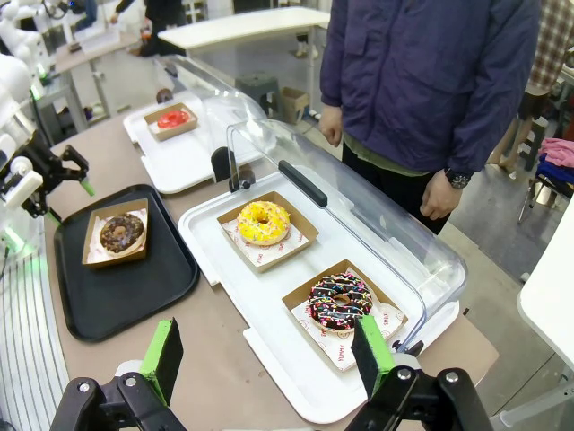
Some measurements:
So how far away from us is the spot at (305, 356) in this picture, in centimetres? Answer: Maybe 43.8 centimeters.
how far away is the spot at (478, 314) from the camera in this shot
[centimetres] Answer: Depth: 123.7 centimeters.
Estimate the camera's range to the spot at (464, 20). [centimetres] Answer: Roughly 37.2 centimeters from the viewpoint.
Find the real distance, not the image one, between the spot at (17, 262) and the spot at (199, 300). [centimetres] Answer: Looks like 62.3 centimeters.
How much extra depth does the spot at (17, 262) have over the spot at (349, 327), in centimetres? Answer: The spot at (17, 262) is farther by 26.3 centimeters.
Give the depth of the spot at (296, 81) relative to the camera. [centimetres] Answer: 248.1 centimeters or so.
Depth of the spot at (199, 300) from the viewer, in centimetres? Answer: The spot at (199, 300) sits about 54.4 centimeters away.
